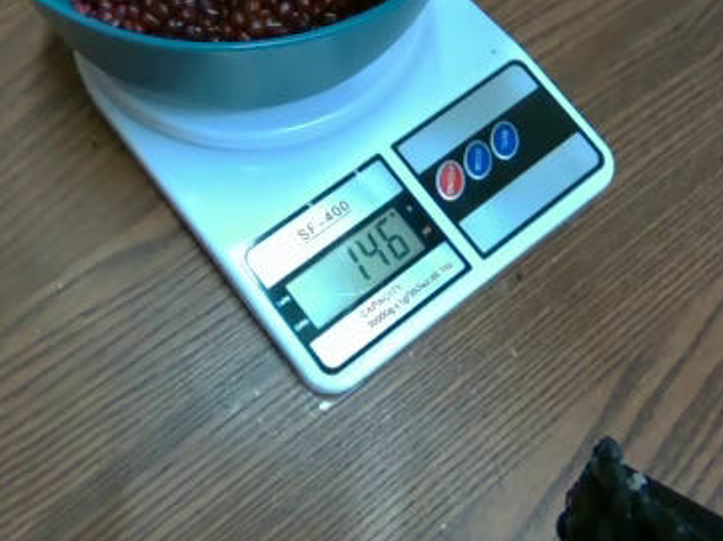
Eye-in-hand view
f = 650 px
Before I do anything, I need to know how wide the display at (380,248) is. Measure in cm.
2.1 cm

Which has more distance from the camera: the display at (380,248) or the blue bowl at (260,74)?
the display

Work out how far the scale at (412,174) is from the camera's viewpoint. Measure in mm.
247 mm

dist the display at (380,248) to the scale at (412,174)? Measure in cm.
3.2 cm

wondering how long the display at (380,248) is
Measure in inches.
2.0 in

